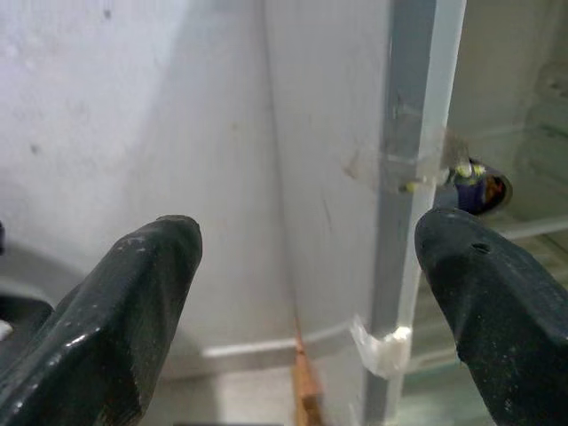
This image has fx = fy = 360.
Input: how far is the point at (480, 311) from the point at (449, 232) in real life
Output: ~2.1 cm.
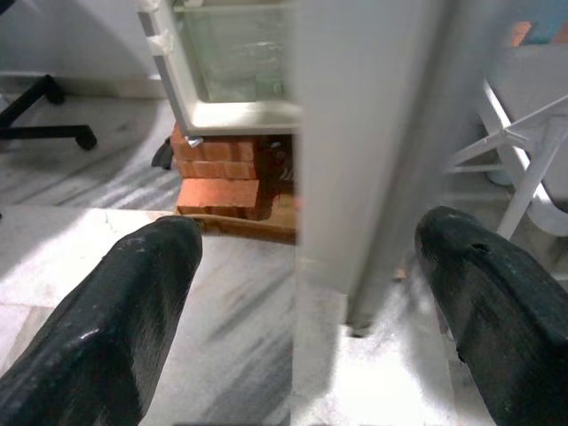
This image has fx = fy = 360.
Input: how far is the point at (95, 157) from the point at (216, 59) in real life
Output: ~57.6 cm.
